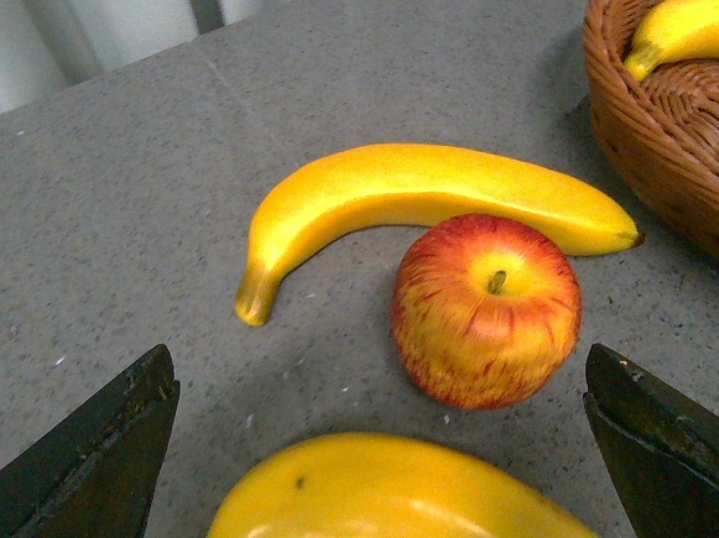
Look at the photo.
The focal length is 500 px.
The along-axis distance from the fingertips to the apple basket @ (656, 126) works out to 133 millimeters.
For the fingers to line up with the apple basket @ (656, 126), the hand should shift 135 millimeters to the right.
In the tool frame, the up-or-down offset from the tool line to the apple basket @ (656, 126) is 9 millimeters up.
